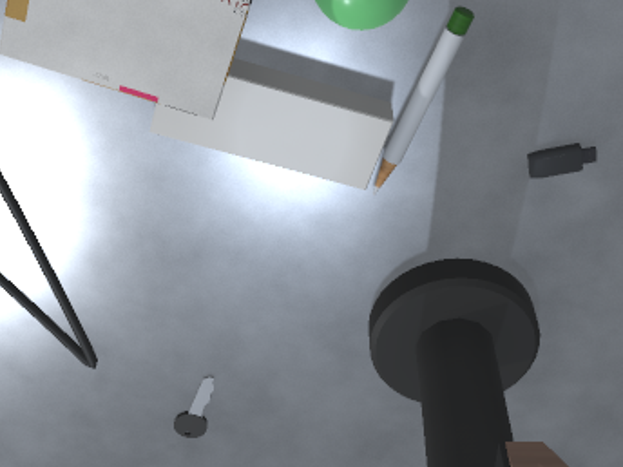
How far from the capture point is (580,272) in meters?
0.519

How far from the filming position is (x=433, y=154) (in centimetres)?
48.0

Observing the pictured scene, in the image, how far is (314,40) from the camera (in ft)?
1.467

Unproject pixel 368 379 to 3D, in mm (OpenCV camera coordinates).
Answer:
(33, 84, 563)

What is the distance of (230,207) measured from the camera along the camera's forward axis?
1.631 ft

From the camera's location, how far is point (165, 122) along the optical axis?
1.471ft

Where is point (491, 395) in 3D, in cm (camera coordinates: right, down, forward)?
(8.5, 7.6, 46.4)

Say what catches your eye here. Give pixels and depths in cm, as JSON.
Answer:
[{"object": "key", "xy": [194, 415], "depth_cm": 57.6}, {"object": "block", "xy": [288, 123], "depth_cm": 44.9}, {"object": "pen", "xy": [424, 91], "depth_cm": 45.1}, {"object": "plug", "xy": [560, 160], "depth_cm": 47.4}]

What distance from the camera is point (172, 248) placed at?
51.2 centimetres

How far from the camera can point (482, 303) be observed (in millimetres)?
505

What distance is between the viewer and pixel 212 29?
0.375 metres
